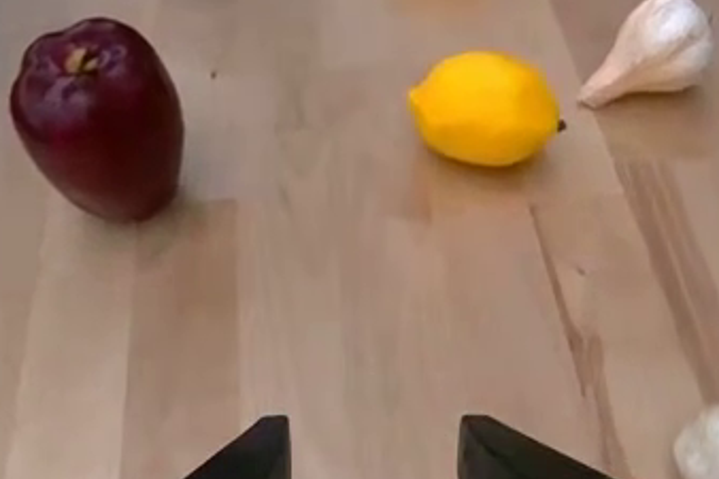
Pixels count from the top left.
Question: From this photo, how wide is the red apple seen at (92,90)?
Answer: 6.6 centimeters

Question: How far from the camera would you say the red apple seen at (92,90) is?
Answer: 27.3 centimeters

